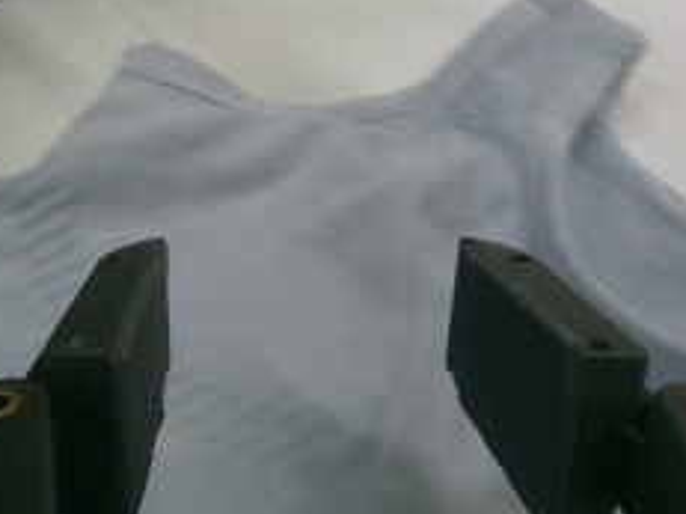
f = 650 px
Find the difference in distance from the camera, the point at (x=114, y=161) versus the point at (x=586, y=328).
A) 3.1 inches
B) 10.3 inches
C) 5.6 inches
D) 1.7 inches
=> C)
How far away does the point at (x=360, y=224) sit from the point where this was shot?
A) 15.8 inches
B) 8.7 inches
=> B)
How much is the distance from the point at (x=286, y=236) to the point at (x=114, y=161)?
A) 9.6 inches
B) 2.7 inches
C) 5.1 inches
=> B)
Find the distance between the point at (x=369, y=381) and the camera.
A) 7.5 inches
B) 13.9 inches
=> A)
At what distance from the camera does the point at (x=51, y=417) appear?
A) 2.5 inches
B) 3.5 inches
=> A)
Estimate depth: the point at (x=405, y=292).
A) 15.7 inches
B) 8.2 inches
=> B)
